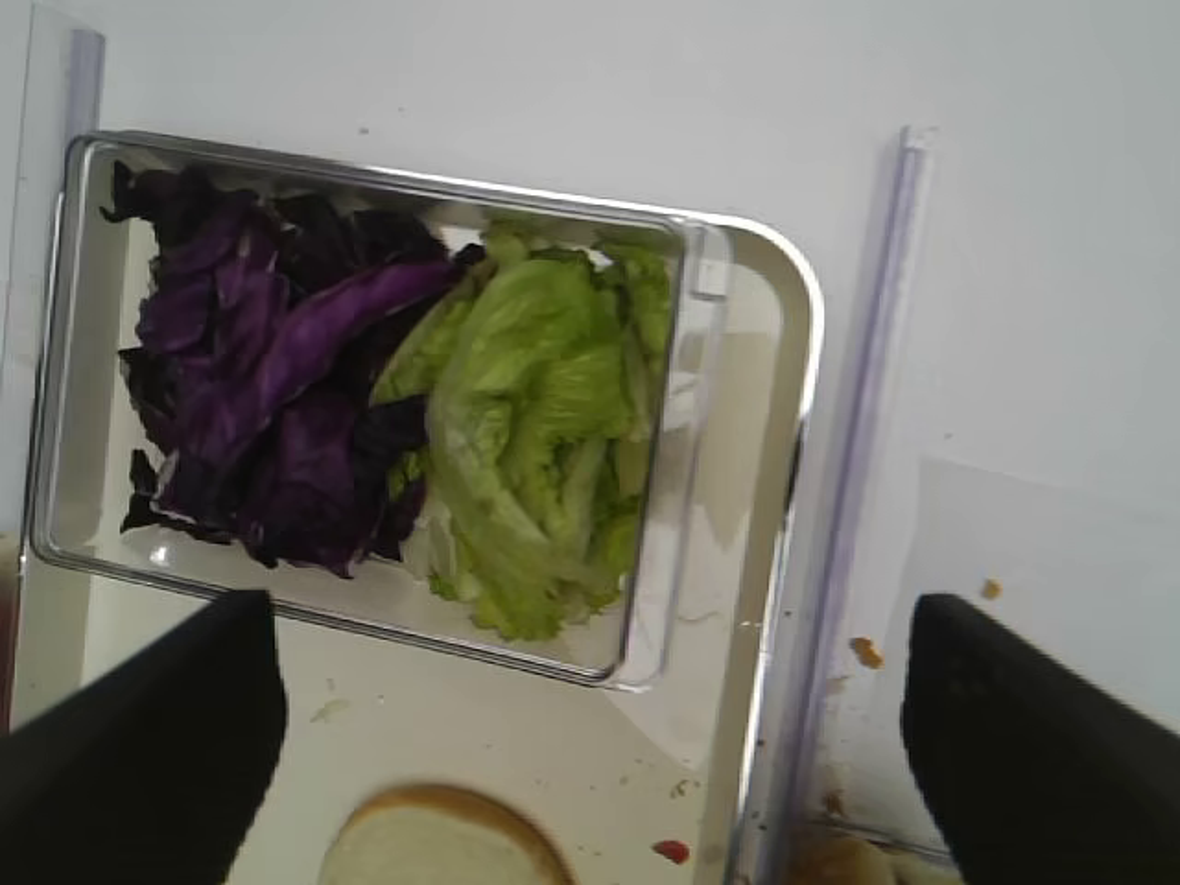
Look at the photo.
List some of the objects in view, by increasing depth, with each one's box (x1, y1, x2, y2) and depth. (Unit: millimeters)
1. green lettuce: [372, 225, 671, 640], 264 mm
2. purple cabbage: [103, 164, 466, 577], 289 mm
3. white tray: [11, 229, 819, 885], 307 mm
4. bread slice: [319, 785, 575, 885], 309 mm
5. clear plastic container: [30, 133, 728, 688], 324 mm

